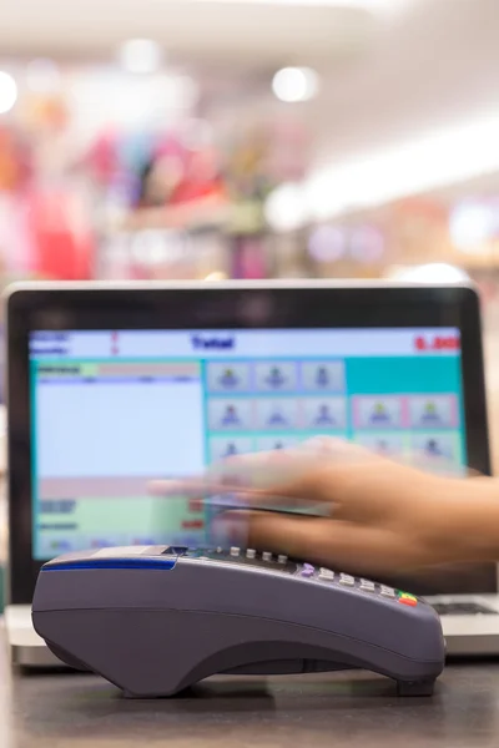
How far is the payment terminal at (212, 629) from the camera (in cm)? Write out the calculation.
Opposite edges: (33, 621), (441, 621)
Physical size ≈ 20.4 cm
Size in pixels = 441 − 33 = 408 px
Focal length ≈ 1060 px
Distance = focal length × physical size / size in pixels = 1060 × 20.4 / 408 = 53.0 cm
